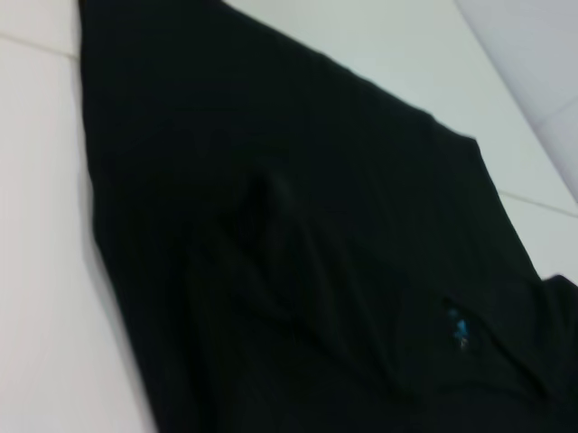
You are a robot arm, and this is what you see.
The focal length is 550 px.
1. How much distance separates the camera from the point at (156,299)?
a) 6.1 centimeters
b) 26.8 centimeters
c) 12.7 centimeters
b
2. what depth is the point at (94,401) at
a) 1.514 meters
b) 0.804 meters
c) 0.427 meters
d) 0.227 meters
d
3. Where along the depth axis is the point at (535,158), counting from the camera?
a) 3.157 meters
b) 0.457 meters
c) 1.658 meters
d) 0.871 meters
d
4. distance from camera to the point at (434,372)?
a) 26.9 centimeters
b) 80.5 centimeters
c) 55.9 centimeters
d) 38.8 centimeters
d
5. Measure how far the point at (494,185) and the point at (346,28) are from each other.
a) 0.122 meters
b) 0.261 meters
b
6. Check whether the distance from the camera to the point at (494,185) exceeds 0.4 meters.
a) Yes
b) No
a
